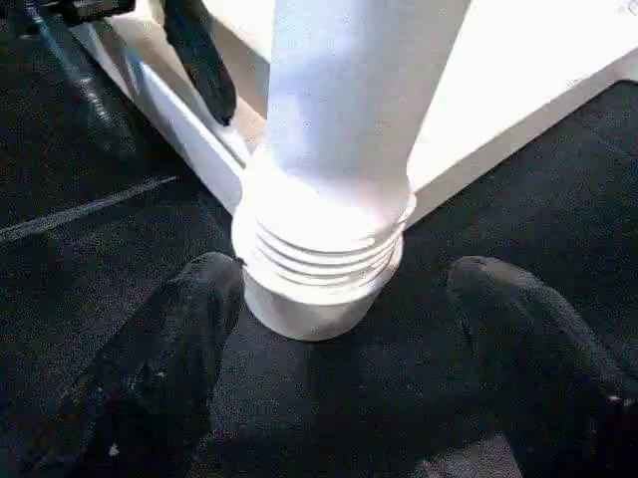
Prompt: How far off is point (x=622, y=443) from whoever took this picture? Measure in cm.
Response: 5.8

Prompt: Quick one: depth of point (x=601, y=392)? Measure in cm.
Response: 6.1

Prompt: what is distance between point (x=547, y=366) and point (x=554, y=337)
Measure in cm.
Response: 0.6

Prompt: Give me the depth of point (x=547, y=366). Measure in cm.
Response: 7.1

